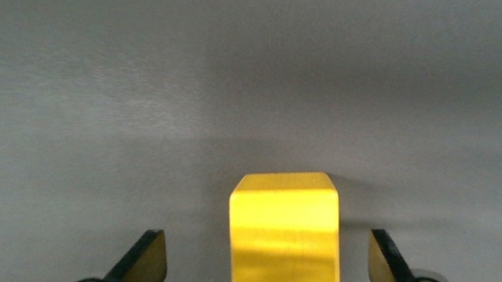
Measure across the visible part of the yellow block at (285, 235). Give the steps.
True size ≈ 4.6 cm
Opposite edges: (230, 235), (338, 235)
Size in pixels = 338 - 230 = 108 px
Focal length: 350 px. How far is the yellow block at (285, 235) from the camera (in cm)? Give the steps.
Depth = focal length · true size / size in pixels = 350 · 4.6 / 108 = 14.9 cm
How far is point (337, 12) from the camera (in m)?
0.193
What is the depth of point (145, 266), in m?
0.132
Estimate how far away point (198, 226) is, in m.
0.196
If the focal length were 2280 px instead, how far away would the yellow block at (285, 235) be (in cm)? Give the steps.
Depth = focal length · true size / size in pixels = 2280 · 4.6 / 108 = 97.1 cm
